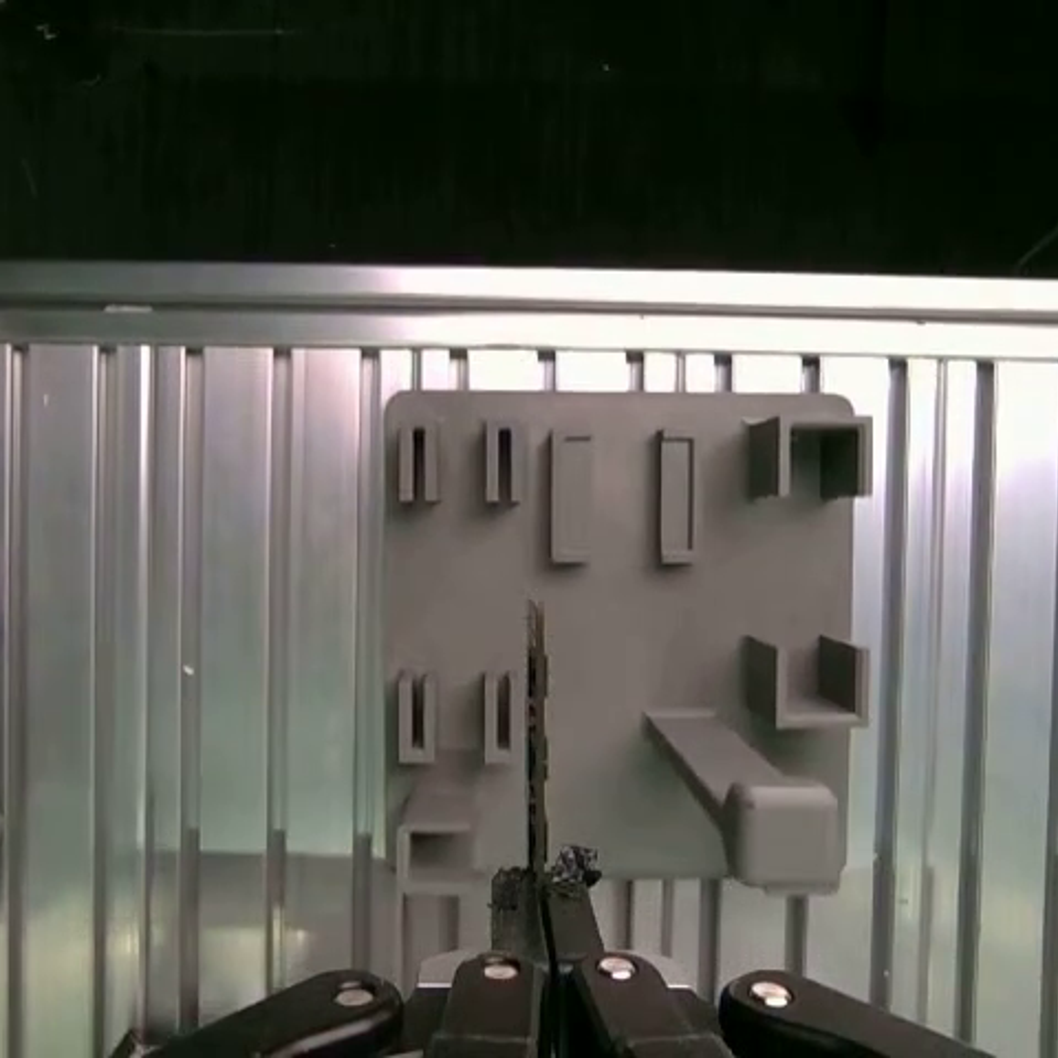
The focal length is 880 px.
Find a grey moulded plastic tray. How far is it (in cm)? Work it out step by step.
Pixel: (673, 527)
Edge pixels: (627, 395), (627, 876)
Size in pixels = 876 - 395 = 481 px
Actual size ≈ 21.4 cm
Distance = focal length · actual size / size in pixels = 880 · 21.4 / 481 = 39.2 cm
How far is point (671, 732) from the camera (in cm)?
35.9
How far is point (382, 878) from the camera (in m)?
0.396
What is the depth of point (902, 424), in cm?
39.0
